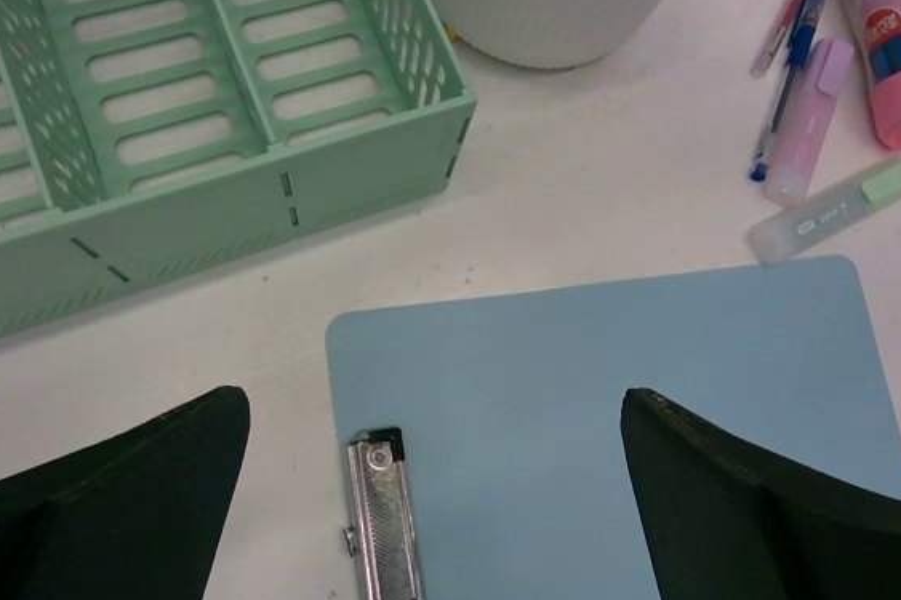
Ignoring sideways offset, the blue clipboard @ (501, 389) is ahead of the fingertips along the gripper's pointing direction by 10 cm.
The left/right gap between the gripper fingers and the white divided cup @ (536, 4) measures 4 cm right.
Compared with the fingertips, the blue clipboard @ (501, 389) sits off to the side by 3 cm right.
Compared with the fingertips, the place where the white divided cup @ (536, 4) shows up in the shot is higher.
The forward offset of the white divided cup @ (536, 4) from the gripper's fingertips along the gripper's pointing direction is 22 cm.
